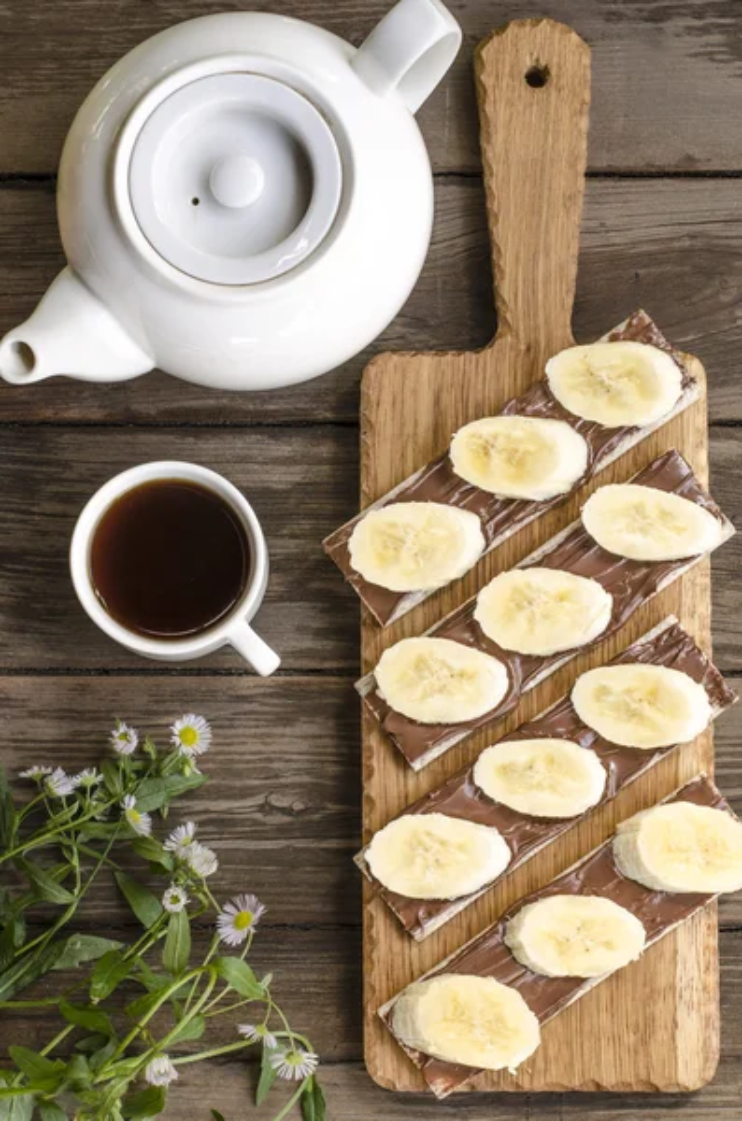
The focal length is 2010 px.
[request] How far are the cutting board handle at (535, 172) and the banana slice at (466, 1021) from each other? I need it in cm.
[reply] 32.1 cm.
[request] I'd like the distance from the camera to the white coffee cup. I need it in cm.
[reply] 73.1 cm.
[request] Between the teapot lid and pixel (68, 79), what's closest to the camera?
[reply] The teapot lid.
[request] Estimate the camera's range to the cutting board handle at (535, 172). I need it in cm.
[reply] 77.3 cm.
[request] Say the depth of the banana slice at (466, 1021). I need it in cm.
[reply] 73.8 cm.
[request] whats closer to the camera pixel (223, 901) or pixel (184, 98)
[reply] Pixel (184, 98).
[request] What is the distance between the camera and pixel (498, 953)? I need it in cm.
[reply] 74.9 cm.
